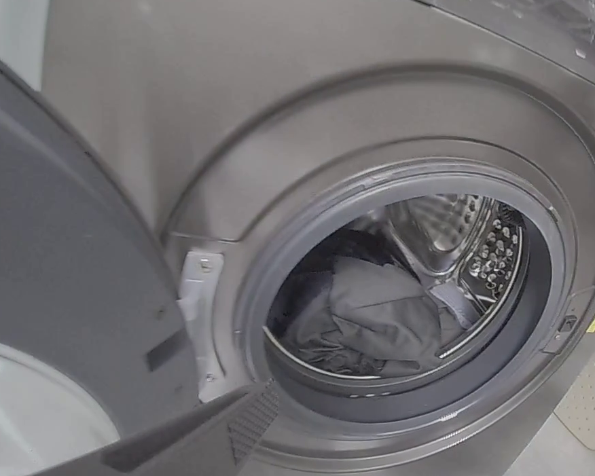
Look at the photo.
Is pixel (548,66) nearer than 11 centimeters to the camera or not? Nope.
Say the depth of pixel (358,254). 53.7 centimeters.
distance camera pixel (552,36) 16.4 centimeters.
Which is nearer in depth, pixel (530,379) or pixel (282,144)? Pixel (282,144).
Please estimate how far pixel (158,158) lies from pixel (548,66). 25.5 centimeters.
